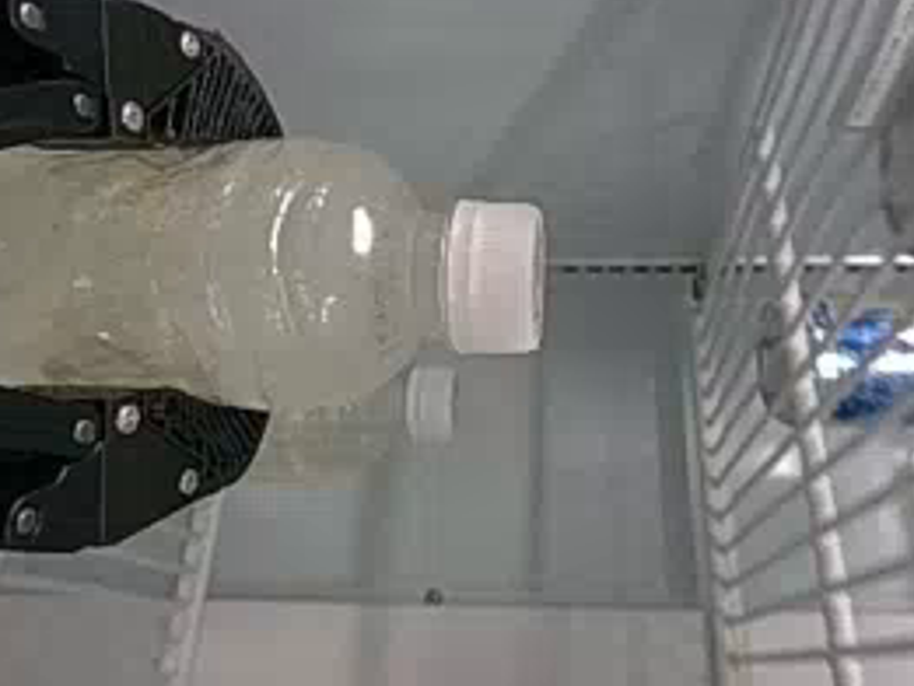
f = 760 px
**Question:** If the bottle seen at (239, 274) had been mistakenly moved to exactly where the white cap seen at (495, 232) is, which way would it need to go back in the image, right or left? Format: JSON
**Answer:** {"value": "left"}

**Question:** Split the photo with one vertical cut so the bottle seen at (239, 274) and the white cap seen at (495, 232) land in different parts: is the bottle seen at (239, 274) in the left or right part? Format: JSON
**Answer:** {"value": "left"}

